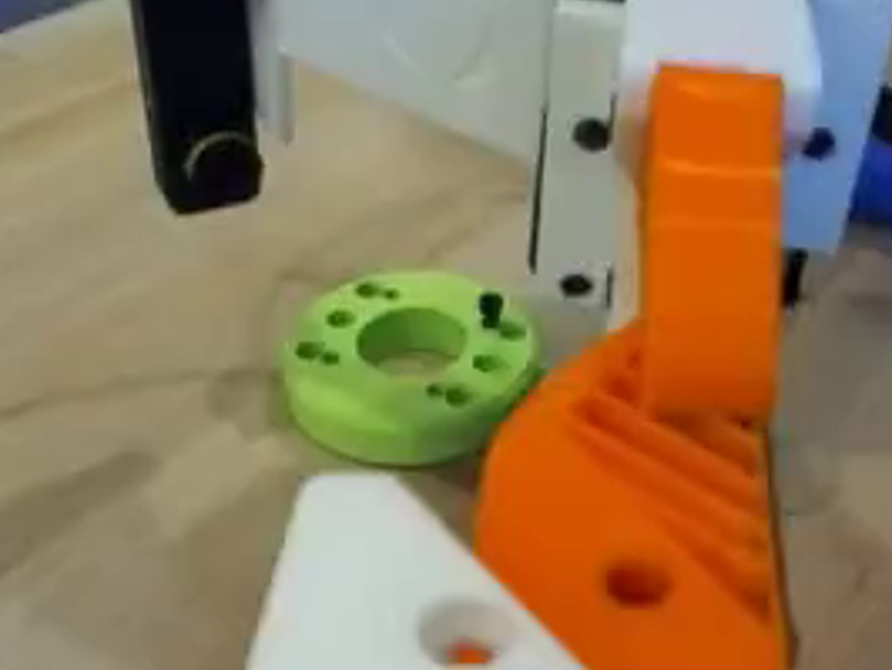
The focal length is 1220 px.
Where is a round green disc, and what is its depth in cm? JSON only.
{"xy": [407, 356], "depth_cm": 44.4}
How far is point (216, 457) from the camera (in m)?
0.401
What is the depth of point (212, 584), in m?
0.359
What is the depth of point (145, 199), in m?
0.522
